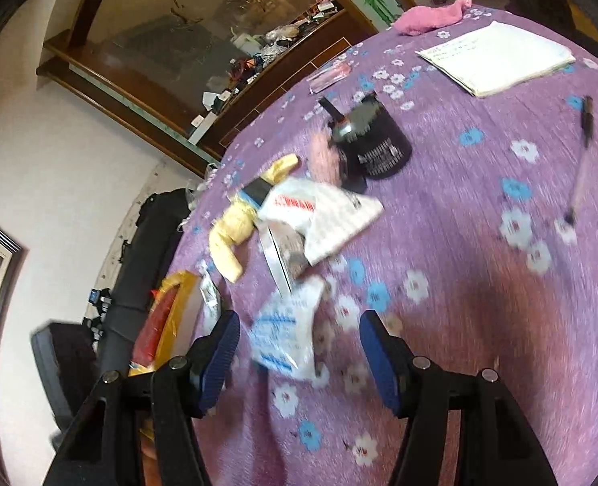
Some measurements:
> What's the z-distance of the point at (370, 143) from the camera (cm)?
The point at (370, 143) sits about 18.1 cm away.
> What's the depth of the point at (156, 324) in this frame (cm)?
30.2 cm.
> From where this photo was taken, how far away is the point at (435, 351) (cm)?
11.1 cm from the camera.
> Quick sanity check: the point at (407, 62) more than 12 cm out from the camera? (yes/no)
yes
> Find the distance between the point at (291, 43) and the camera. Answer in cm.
Depth: 86.2 cm.
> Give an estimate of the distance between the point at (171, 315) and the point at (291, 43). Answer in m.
It's about 1.167 m.
